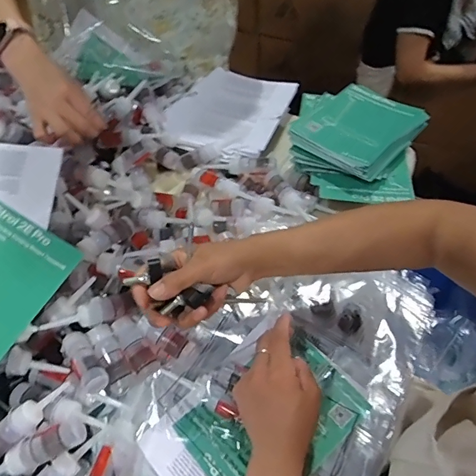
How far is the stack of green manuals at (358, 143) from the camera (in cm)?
63.4
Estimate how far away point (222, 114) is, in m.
0.721
